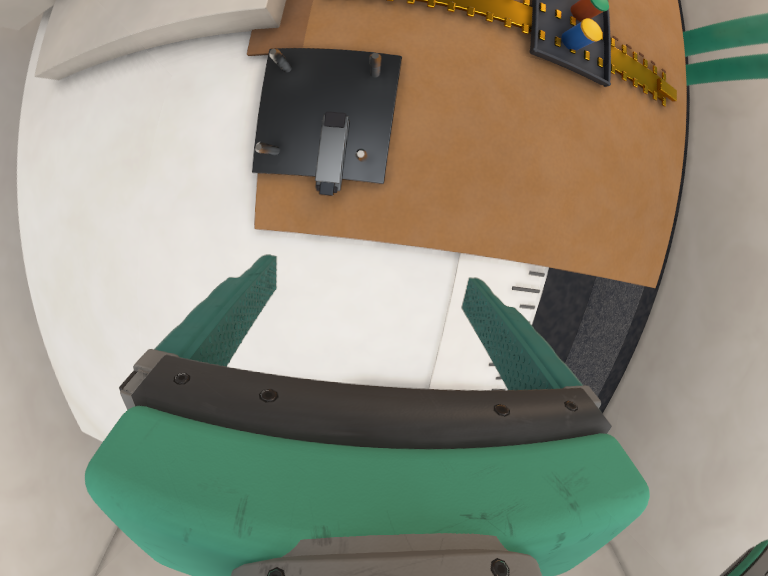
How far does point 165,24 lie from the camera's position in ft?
0.74

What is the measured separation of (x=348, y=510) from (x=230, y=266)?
43.5cm

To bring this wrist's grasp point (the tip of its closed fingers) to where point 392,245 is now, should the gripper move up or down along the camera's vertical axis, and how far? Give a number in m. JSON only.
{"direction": "up", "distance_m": 0.053}

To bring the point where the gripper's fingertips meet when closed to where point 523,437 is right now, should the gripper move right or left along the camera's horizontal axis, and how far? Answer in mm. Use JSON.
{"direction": "right", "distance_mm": 41}

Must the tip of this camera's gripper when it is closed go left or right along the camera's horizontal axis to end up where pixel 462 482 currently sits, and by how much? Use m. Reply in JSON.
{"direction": "right", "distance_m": 0.023}

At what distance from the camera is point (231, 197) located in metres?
0.38

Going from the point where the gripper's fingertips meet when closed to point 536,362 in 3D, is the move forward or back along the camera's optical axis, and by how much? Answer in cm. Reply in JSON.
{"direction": "back", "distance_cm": 9.1}

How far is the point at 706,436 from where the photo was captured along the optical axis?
780 millimetres

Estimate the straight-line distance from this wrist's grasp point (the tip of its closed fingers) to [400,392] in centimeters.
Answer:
13.5

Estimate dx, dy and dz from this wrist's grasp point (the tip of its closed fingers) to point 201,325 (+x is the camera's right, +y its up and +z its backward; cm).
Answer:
(-6.3, -1.8, 10.1)

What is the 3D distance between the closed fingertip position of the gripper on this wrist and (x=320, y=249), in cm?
22.4

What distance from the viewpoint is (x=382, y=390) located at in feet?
0.25

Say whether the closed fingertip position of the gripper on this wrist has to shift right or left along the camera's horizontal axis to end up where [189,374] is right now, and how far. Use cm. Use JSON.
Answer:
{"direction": "left", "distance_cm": 4.2}

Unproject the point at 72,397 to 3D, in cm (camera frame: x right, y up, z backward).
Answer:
(-85.2, -30.0, -51.6)

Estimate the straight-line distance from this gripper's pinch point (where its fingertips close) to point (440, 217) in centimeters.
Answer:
22.0

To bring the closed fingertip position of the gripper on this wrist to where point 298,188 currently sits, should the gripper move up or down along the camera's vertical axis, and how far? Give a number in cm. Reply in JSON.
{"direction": "up", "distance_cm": 12.2}

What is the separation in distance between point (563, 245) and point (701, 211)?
149.7 cm

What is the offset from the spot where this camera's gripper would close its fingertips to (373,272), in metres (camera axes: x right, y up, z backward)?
(-0.007, 0.018, -0.218)

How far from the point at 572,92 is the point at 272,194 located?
444 mm

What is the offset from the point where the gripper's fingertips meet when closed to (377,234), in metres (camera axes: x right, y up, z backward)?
(-0.001, 0.065, -0.190)
